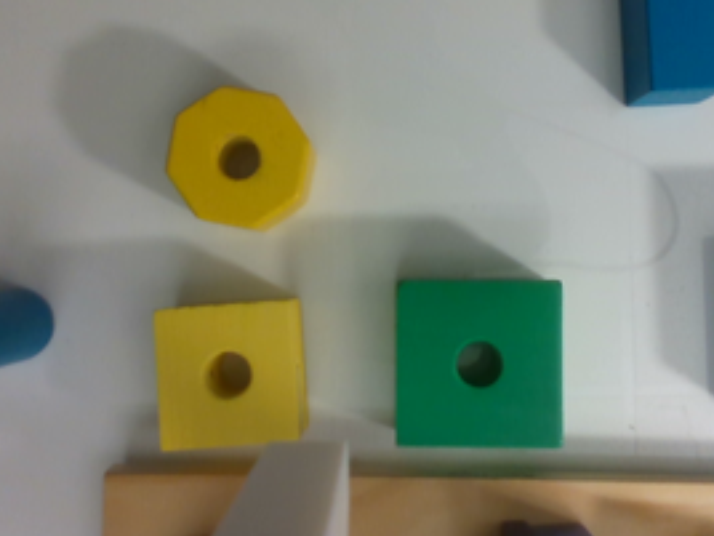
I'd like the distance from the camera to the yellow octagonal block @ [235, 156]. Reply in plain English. From the viewpoint of this photo, the yellow octagonal block @ [235, 156] is 318 millimeters away.
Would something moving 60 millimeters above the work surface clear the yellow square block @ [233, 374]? yes
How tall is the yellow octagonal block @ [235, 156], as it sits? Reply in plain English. As it sits, the yellow octagonal block @ [235, 156] is 31 millimeters tall.
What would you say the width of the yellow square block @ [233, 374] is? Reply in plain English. The width of the yellow square block @ [233, 374] is 50 millimeters.
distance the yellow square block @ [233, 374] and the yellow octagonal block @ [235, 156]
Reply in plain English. A straight line from the yellow square block @ [233, 374] to the yellow octagonal block @ [235, 156] would be 85 millimeters long.
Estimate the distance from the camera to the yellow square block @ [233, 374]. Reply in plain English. In this image, the depth of the yellow square block @ [233, 374] is roughly 318 millimeters.
